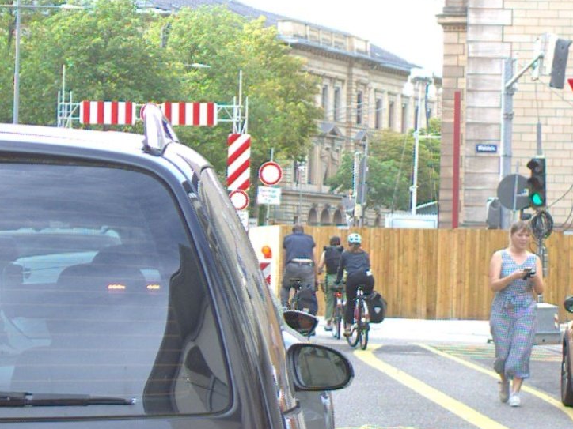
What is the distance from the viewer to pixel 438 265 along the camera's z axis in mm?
59701

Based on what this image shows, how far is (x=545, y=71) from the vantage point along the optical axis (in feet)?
213

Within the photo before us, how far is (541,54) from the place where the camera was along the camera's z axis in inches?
2547

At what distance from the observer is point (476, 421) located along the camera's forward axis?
921 inches

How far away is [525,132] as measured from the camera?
64725 millimetres

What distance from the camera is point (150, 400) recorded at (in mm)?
4752

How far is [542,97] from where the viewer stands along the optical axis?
64.7 metres
